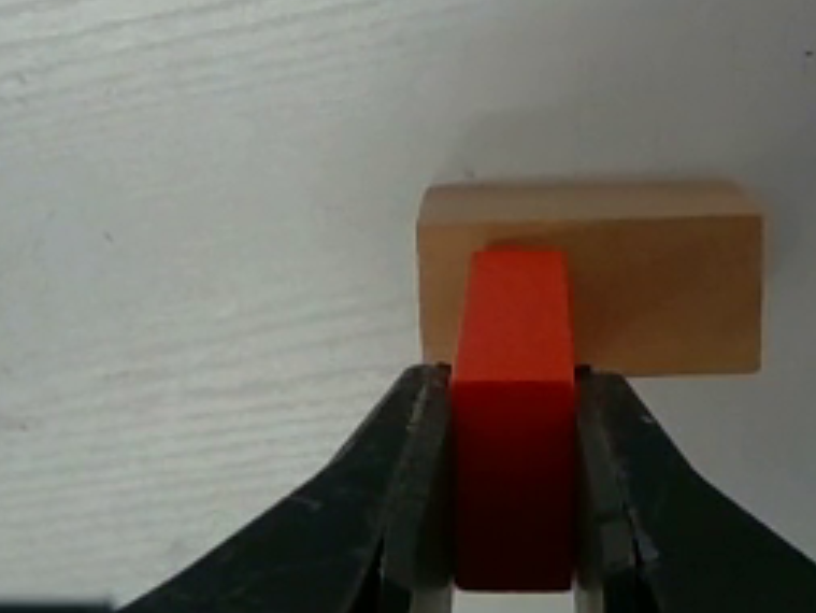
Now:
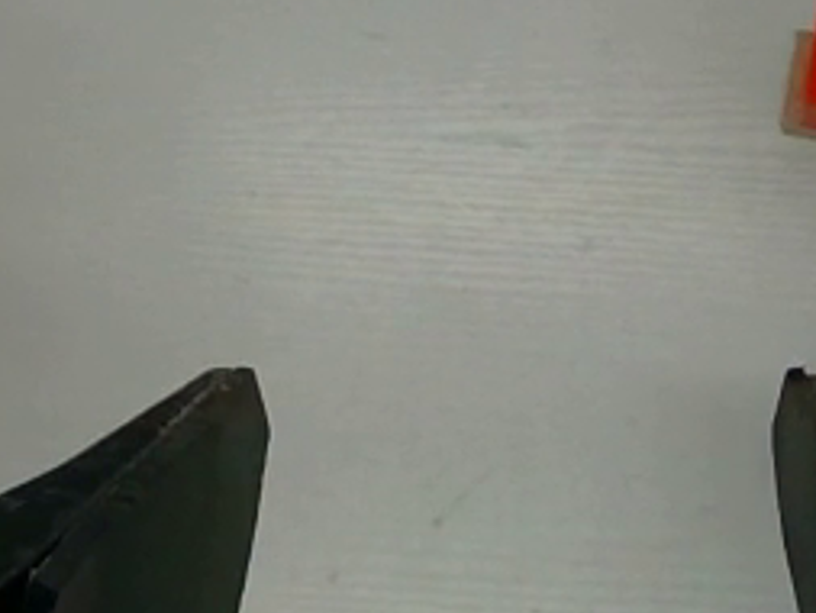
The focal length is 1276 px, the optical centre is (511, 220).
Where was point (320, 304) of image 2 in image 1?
out of view
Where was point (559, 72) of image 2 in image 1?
[44, 301]
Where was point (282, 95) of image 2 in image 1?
out of view
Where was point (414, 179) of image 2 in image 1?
out of view
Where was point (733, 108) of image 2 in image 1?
[345, 305]
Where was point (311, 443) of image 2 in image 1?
out of view
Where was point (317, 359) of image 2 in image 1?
out of view
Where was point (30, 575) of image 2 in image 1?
on the gripper
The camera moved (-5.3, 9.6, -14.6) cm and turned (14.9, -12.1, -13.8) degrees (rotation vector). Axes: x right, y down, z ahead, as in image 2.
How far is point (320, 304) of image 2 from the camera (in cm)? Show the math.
Match in image 1: out of view, so can't triangulate
Estimated depth: about 37.2 cm
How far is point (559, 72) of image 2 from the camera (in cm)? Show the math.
Match in image 1: (44, 301)
Lens distortion: small
Corrected for the turn = (44, 301) rotated by (-14.9, 12.1, 13.8) degrees = (273, 548)
Disparity in y = 548 - 72 = 476 px
Pixels from centre = 548 - 220 = 328 px
Depth = (focal length * move down - pixels from centre * move ahead) / disparity = (1276 * 9.6 - 328 * (-14.6)) / 476 = (12249.6 - (-4788.8)) / 476 = 17038.4 / 476 = 35.8 cm
